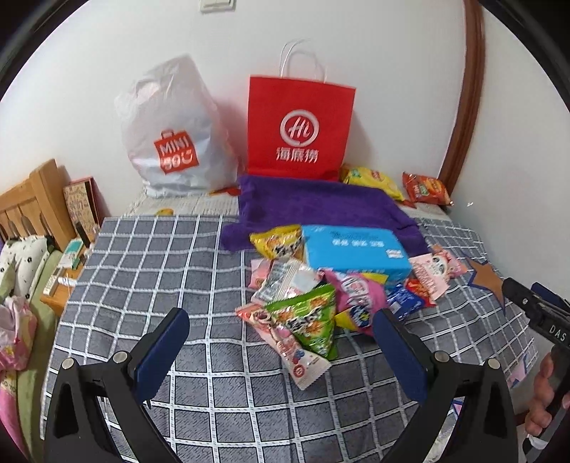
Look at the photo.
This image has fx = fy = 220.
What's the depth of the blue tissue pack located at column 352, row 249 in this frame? 27.8 centimeters.
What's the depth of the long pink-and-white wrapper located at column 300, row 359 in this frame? 19.9 centimeters.
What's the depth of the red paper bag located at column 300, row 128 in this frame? 42.9 centimeters.
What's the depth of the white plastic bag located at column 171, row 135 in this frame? 36.3 centimeters.
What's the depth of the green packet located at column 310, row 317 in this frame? 21.1 centimeters.
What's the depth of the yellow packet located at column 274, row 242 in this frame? 27.7 centimeters.
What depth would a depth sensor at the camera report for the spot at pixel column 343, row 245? 28.2 centimeters.
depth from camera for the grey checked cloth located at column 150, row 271 29.0 centimeters.
